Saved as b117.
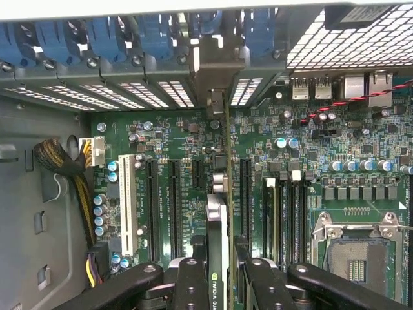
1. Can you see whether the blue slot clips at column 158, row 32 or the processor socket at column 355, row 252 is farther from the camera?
processor socket
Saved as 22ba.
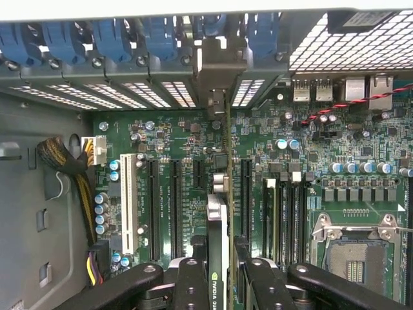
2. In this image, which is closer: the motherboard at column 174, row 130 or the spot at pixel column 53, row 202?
spot at pixel column 53, row 202
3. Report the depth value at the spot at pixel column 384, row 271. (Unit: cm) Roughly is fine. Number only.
22
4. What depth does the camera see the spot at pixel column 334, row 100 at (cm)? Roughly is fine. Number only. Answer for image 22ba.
21
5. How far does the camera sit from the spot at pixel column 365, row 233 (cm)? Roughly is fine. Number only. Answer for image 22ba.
22
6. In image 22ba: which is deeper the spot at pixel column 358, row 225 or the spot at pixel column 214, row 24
spot at pixel column 358, row 225
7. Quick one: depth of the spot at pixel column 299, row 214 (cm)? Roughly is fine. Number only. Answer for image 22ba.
22
